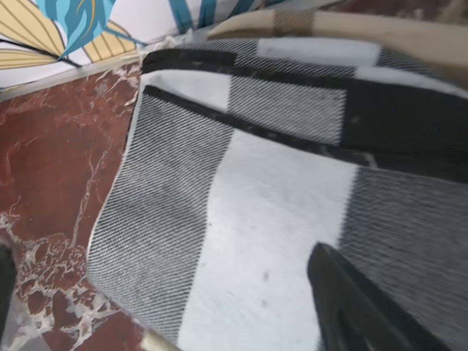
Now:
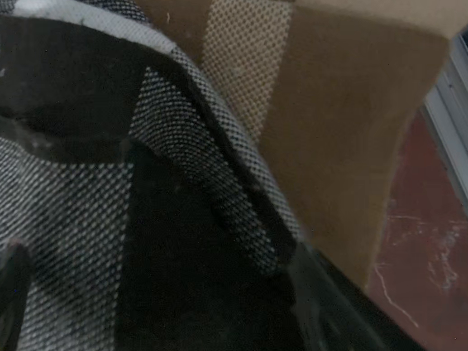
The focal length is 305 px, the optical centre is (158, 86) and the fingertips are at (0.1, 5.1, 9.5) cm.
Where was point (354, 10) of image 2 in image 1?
out of view
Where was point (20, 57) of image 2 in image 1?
[378, 110]
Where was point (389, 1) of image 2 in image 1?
out of view
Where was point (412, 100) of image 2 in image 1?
out of view
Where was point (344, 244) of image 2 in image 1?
out of view
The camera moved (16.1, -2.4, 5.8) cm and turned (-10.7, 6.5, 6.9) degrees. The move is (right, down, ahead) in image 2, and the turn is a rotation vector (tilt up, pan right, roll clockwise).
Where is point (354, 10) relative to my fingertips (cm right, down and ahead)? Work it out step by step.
Match in image 1: out of view, so can't triangulate
Depth by eye ≈ 12.0 cm
Right of the camera ≈ 7.7 cm
Down from the camera ≈ -2.8 cm
From the fingertips = (right, down, depth) − fingertips = (7.7, -2.8, 12.0) − (0.1, 5.1, 9.5) = (7.6, -7.9, 2.5) cm
Would closing now pinch that exact spot? no
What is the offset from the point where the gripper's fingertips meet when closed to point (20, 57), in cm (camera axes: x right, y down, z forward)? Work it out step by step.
Match in image 1: (378, 110)
Lens distortion: small
Without the rotation = (378, 110) rotated by (10.7, -6.5, -6.9) degrees = (329, 30)
Disparity in x = 329 − 20 = 309 px
Pixels from centre = 329 − 158 = 171 px
Depth = (focal length × move right − pixels from centre × move ahead) ÷ disparity = (305 × 16.1 − 171 × 5.8) ÷ 309 = (4910.5 − 991.8) ÷ 309 = 3918.7 ÷ 309 = 12.7 cm
Right of the camera = (x − centre x) × depth ÷ focal length = (20 − 158) × 12.7 ÷ 305 = -5.7 cm
Down from the camera = (y − centre y) × depth ÷ focal length = (57 − 86) × 12.7 ÷ 305 = -1.2 cm
From the fingertips = (right, down, depth) − fingertips = (-5.7, -1.2, 12.7) − (0.1, 5.1, 9.5) = (-5.8, -6.3, 3.2) cm
Would closing now pinch that exact spot? no
